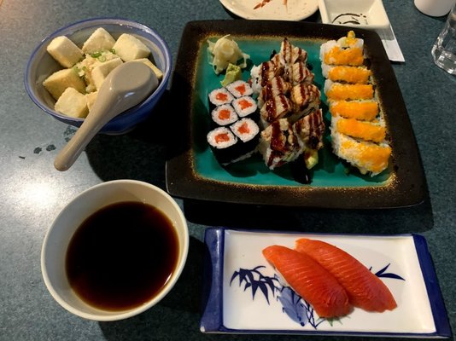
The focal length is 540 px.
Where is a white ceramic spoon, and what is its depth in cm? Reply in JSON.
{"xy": [109, 106], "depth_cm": 45.2}
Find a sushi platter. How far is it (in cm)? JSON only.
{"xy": [325, 164], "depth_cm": 53.0}
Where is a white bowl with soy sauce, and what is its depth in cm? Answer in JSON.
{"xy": [114, 250], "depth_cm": 44.0}
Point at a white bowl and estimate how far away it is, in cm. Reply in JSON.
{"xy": [75, 221], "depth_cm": 43.4}
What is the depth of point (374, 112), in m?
0.540
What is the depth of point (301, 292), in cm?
43.3
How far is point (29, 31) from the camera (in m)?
0.645
